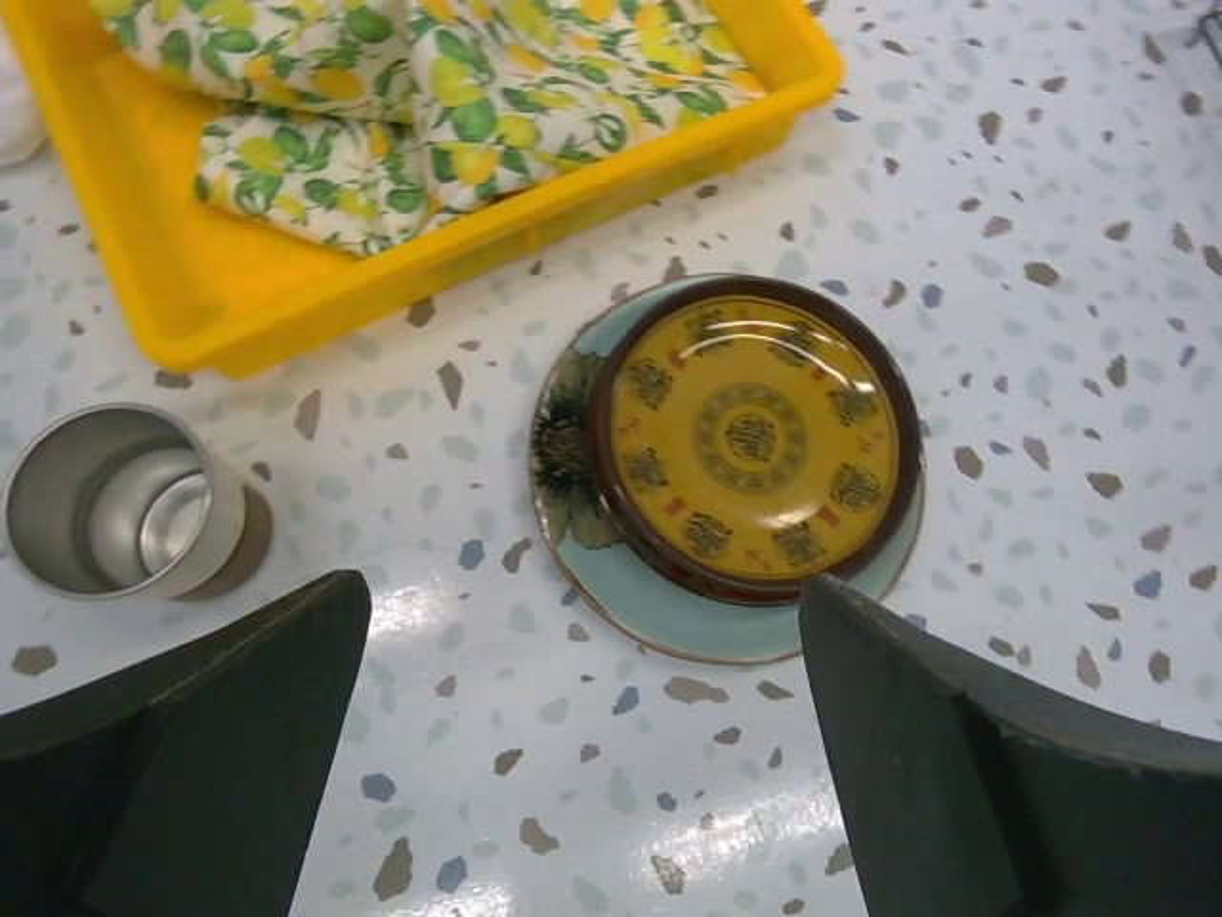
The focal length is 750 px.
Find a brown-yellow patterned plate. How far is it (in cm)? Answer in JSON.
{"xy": [757, 438], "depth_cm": 35.0}
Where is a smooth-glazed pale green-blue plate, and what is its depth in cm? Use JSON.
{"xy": [684, 625], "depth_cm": 34.8}
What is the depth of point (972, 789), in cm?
7.7
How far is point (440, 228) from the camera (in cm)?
34.6
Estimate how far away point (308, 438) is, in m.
0.378
